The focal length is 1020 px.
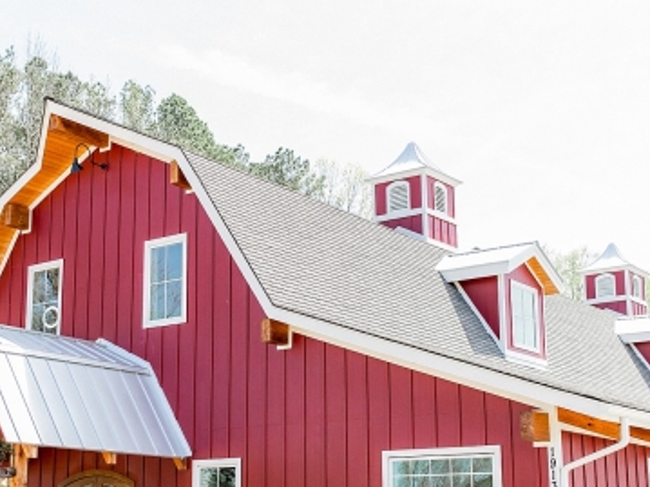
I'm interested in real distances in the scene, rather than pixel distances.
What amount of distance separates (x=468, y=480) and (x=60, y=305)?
729 centimetres

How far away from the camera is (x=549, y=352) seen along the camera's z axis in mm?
16349

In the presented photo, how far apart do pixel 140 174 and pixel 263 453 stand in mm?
4832

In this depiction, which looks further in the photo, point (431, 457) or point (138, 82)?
point (138, 82)

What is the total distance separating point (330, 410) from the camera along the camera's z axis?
12.5 meters

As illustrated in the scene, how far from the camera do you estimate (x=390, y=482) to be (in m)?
12.0

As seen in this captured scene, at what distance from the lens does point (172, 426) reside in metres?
13.6

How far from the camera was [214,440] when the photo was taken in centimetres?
1336

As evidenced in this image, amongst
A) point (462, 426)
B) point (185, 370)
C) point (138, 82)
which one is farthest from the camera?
point (138, 82)

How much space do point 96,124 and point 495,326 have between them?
6.64m

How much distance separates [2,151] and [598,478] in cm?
2474

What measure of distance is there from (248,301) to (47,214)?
14.9 feet

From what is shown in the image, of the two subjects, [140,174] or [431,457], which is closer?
[431,457]

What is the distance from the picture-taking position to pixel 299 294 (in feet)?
44.0

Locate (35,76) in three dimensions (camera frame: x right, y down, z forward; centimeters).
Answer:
(-939, -542, 3258)

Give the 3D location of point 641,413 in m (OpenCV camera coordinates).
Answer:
(3.62, 1.97, 12.04)

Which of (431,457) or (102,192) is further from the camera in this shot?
(102,192)

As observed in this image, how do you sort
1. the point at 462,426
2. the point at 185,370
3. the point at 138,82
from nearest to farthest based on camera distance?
1. the point at 462,426
2. the point at 185,370
3. the point at 138,82

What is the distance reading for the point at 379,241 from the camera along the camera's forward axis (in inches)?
684

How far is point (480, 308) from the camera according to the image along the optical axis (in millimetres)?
15663

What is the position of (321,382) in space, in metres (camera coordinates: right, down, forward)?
(-0.05, 1.74, 12.70)

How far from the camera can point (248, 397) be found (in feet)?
43.5

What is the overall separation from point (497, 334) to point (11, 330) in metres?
6.95
